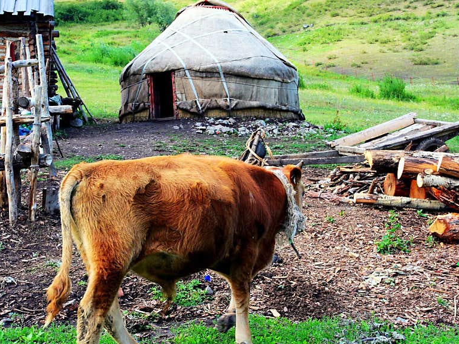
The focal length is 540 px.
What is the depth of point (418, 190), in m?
8.391
